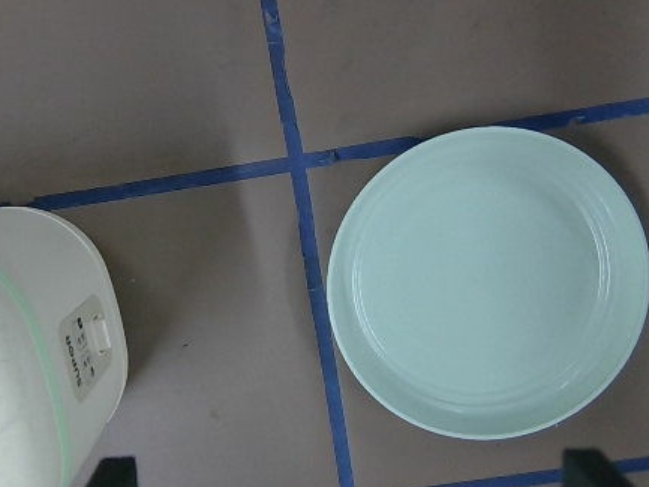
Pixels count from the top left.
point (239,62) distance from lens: 437 millimetres
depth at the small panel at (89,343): 372 millimetres
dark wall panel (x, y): Can't see any dark wall panel
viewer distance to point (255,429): 482 millimetres
